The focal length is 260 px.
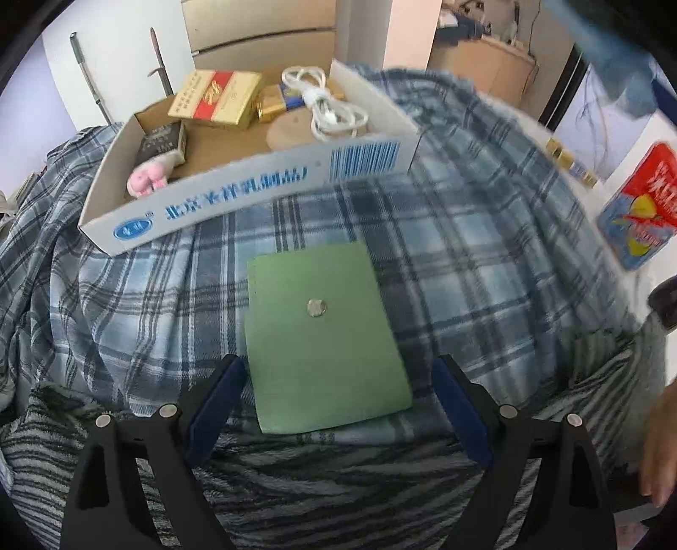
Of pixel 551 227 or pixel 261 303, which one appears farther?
pixel 551 227

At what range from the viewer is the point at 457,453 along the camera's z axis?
3.28 inches

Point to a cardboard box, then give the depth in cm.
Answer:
[237, 199], 15.0 cm

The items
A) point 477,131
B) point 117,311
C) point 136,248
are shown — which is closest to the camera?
point 117,311

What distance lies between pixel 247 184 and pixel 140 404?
5.40 inches

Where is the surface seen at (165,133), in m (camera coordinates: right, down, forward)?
(-0.162, -0.142, 0.172)

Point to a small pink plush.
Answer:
(148, 180)

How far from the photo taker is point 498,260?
15.6 cm

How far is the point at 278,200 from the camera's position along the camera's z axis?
0.547ft

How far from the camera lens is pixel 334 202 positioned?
16.8 centimetres

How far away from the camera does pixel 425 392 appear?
118 millimetres

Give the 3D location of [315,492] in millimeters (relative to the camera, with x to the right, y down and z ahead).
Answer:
(-9, 77, 74)

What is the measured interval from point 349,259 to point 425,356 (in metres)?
0.066

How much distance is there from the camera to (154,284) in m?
0.135

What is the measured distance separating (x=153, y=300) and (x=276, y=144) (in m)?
0.142

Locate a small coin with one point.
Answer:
[316,308]

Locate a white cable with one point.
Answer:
(330,110)

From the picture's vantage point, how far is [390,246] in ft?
0.509

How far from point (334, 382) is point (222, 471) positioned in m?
0.065

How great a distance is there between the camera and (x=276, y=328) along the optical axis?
0.396 feet

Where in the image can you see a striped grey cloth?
(339, 478)
